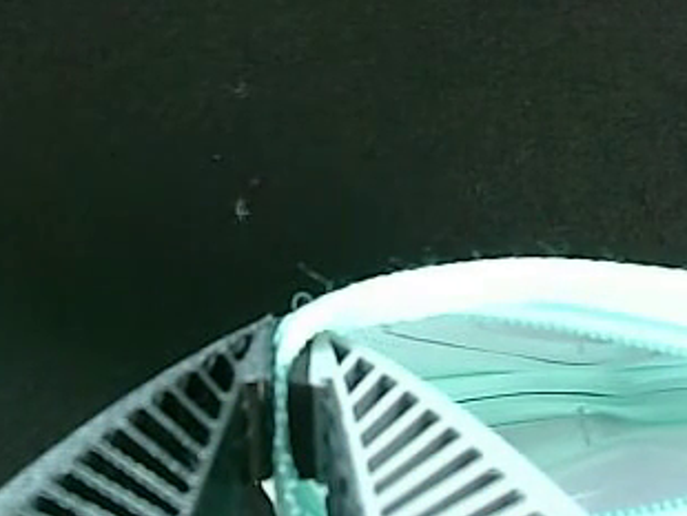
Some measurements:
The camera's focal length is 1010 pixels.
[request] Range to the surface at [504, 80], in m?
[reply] It's 0.327m away.
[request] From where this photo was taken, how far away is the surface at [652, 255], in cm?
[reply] The depth is 31.8cm.
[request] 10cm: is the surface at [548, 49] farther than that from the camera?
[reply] yes
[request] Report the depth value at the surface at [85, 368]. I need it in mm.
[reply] The depth is 302mm.
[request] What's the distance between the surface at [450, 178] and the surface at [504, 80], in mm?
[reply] 38mm or so.
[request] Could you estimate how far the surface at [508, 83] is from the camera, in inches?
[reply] Somewhere near 12.9in.
